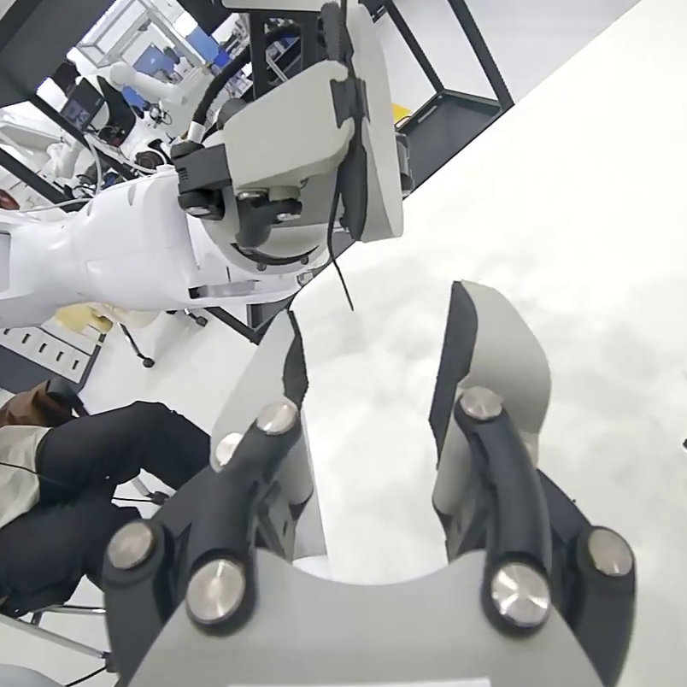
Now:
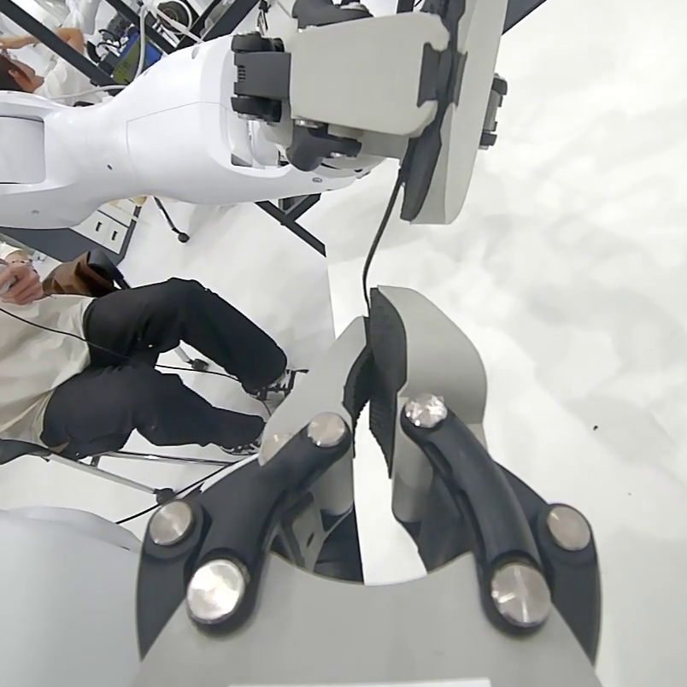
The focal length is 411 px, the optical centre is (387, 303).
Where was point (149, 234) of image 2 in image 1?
[112, 360]
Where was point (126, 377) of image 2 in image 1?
[79, 513]
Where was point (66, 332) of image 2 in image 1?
[16, 465]
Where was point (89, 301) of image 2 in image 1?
[44, 431]
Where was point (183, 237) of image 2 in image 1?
[148, 362]
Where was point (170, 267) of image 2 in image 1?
[133, 393]
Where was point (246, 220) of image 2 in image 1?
[216, 341]
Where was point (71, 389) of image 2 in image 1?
[16, 530]
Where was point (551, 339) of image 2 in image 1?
hidden
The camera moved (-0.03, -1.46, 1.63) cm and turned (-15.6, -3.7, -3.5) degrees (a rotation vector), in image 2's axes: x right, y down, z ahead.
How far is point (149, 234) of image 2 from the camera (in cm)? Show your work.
In image 1: (112, 360)
Lens distortion: small
With the camera's turn undone = (112, 360) rotated by (15.6, 3.7, 3.5) degrees = (148, 232)
Disparity in y = 232 − 234 = -2 px, too small to triangulate
Depth by eye ≈ 270.7 cm
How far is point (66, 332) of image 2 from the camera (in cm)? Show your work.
In image 1: (16, 465)
Lens distortion: too large to triangulate
Depth by eye ≈ 90.6 cm
